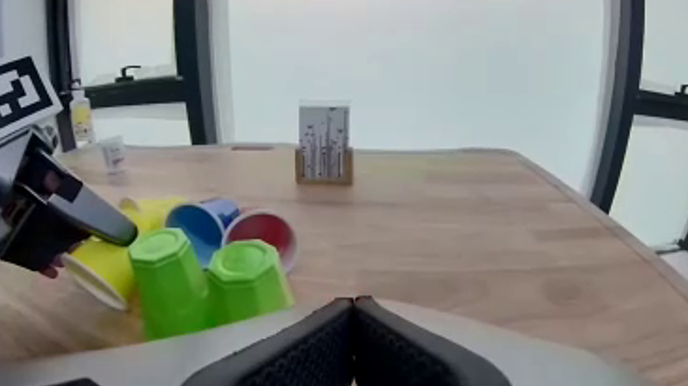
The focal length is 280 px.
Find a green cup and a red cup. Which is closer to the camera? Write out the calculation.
Green cup: at (247, 279), depth ≈ 16.1 cm
Red cup: at (256, 226), depth ≈ 25.8 cm
Comparison: 16.1 < 25.8
Answer: green cup
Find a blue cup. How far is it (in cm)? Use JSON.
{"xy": [205, 219], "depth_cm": 26.7}
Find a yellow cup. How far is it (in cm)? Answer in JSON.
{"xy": [147, 213], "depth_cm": 26.8}
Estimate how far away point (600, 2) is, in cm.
84.9
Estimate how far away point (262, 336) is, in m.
0.08
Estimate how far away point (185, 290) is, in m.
0.17
